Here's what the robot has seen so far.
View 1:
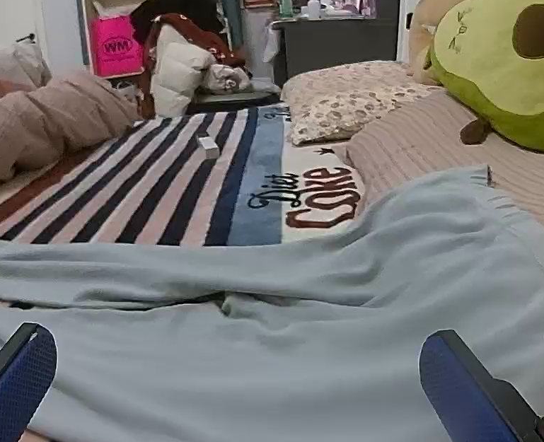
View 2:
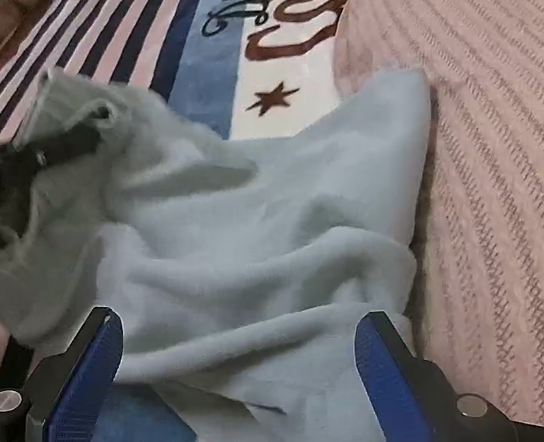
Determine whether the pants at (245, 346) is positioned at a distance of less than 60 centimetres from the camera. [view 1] Yes
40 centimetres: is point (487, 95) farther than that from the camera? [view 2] No
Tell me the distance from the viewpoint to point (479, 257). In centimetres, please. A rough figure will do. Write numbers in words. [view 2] Fourteen centimetres
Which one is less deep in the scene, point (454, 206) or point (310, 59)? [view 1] Point (454, 206)
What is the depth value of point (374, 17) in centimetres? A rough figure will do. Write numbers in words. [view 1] One hundred forty-two centimetres
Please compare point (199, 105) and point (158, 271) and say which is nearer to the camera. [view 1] Point (158, 271)
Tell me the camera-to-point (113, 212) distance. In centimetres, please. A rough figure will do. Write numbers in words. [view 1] Sixty-seven centimetres
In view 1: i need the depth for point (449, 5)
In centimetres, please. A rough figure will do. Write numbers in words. Eighty-eight centimetres
